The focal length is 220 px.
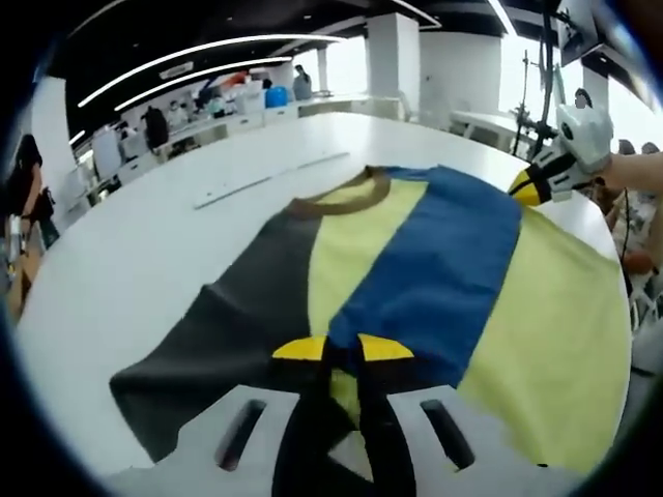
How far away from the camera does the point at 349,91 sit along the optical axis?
164.93 inches

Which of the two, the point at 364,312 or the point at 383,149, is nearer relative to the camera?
the point at 364,312

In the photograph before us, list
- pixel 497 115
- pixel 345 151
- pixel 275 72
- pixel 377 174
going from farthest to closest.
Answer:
1. pixel 275 72
2. pixel 497 115
3. pixel 345 151
4. pixel 377 174

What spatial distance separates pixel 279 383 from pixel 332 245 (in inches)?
5.08

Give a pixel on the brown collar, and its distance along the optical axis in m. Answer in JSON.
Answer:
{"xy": [347, 197], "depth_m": 0.248}

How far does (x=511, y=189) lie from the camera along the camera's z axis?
0.765 ft

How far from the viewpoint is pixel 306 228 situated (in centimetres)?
20.7

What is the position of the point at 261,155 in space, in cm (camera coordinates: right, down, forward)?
(-17.0, -19.2, 42.6)

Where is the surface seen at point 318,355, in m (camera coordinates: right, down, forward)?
(-0.010, 0.051, 0.092)

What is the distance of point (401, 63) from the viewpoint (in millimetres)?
2781

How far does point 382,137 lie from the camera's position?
19.60 inches

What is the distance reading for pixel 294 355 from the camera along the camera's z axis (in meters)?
0.092

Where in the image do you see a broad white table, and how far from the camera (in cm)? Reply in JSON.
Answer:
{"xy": [155, 238], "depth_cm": 22.0}

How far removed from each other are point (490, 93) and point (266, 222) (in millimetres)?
4567

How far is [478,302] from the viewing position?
0.436 feet

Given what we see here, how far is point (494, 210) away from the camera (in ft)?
0.709

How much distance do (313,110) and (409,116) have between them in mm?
1626

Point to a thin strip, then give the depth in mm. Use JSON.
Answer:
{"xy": [270, 179], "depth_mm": 320}

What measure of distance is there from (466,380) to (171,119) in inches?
247.20

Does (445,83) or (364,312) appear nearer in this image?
(364,312)

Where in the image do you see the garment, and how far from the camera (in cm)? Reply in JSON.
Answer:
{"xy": [415, 259], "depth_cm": 16.9}
